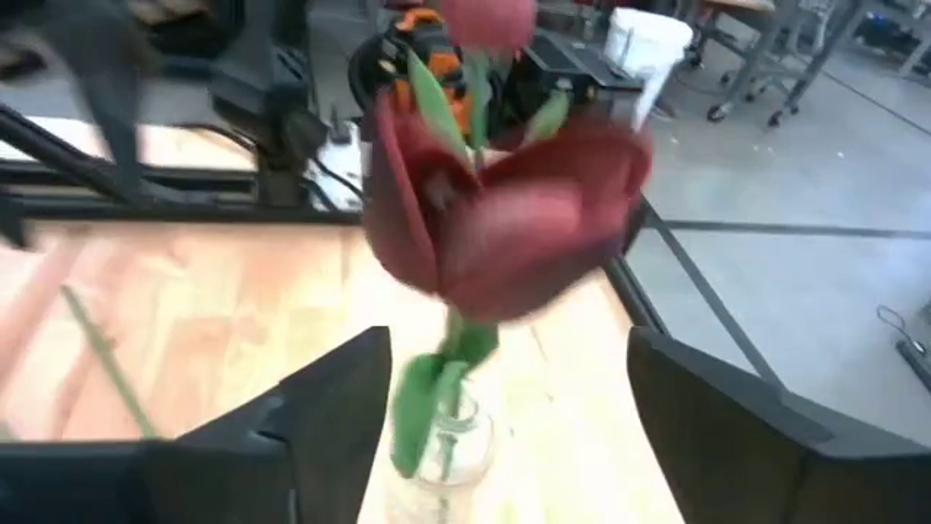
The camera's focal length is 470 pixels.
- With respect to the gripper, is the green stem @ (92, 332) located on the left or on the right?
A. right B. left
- B
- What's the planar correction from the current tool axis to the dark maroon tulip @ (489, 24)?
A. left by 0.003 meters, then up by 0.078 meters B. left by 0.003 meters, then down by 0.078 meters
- A
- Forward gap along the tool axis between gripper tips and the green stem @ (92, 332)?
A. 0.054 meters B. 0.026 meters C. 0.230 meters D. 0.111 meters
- C
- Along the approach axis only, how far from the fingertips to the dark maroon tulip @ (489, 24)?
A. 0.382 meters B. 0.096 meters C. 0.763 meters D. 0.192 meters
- B
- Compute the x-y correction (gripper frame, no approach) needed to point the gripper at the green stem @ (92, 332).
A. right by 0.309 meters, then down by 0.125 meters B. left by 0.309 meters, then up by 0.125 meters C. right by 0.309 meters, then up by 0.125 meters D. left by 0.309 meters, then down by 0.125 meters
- D
